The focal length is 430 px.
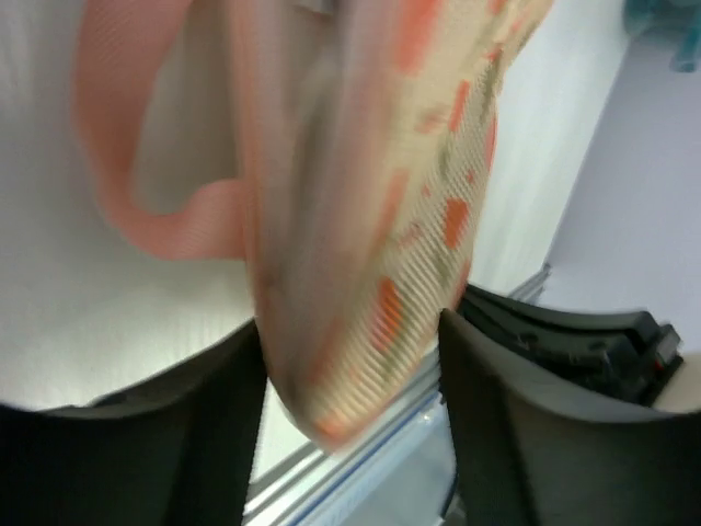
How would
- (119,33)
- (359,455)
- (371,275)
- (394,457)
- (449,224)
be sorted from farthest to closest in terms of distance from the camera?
(394,457) → (359,455) → (449,224) → (371,275) → (119,33)

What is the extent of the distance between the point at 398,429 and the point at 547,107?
338 mm

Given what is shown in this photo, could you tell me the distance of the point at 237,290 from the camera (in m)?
0.175

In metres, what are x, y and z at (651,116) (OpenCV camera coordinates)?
(0.435, -0.219, 0.627)

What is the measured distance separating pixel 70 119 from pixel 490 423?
12.0cm

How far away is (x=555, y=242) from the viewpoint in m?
0.749

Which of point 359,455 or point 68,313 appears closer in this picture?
point 68,313

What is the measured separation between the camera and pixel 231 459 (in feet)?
0.315

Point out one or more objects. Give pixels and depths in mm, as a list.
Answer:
- white table (67, 329): 126 mm
- pink fabric loop strap (116, 189): 120 mm

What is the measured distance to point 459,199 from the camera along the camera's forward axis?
18.2 centimetres

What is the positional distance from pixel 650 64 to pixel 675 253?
0.923 feet

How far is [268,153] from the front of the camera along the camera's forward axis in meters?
0.117

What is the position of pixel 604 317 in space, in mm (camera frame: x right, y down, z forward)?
(124, 26, 214)

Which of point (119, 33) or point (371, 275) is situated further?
point (371, 275)

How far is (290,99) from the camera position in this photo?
0.117 meters

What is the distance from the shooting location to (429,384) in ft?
1.456

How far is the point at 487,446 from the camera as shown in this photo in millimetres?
85

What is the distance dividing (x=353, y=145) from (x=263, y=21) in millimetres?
39
